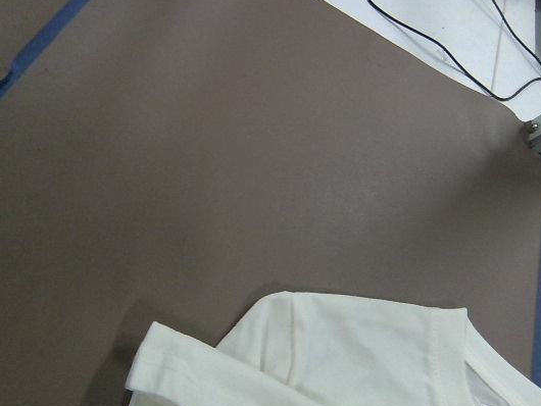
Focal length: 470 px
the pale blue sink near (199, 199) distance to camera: Not visible.
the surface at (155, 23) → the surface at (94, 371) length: 0.23 meters.
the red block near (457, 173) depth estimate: Not in this picture.
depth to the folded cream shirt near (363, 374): 0.29 meters.
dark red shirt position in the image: Dark red shirt not found.
